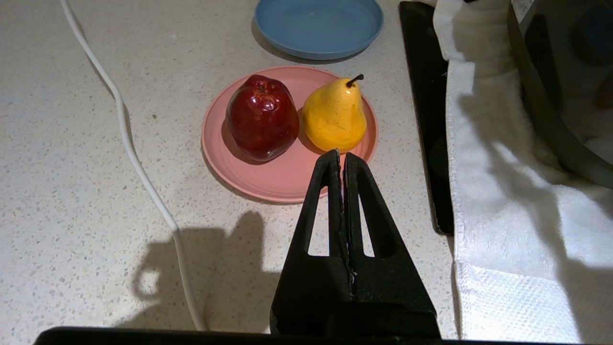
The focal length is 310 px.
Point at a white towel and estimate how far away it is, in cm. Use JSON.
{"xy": [533, 217], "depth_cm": 31.9}
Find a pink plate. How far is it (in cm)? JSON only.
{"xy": [273, 181], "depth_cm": 33.6}
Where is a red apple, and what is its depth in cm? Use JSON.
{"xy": [262, 122], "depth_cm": 29.1}
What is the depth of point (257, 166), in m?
0.344
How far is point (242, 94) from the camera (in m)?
0.288
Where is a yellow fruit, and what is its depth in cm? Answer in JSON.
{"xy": [333, 110], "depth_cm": 30.8}
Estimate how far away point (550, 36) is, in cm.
32.9
